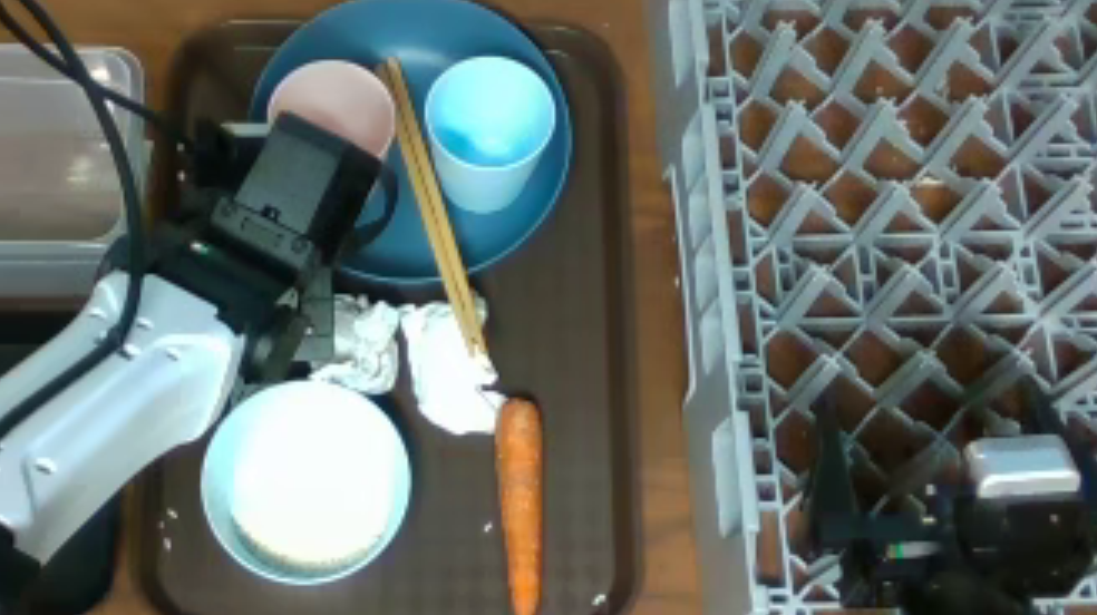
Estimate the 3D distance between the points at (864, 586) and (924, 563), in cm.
3.4
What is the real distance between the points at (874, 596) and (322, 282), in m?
0.318
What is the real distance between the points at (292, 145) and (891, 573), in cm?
33.6
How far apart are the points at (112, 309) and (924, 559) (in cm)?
38.4
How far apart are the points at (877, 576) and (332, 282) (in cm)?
30.9
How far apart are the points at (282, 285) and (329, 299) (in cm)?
17.2
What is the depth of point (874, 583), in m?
0.711
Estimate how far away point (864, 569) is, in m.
0.696
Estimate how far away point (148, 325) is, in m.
0.590
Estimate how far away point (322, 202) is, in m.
0.701
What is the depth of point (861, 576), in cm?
70.0
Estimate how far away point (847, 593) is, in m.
0.730
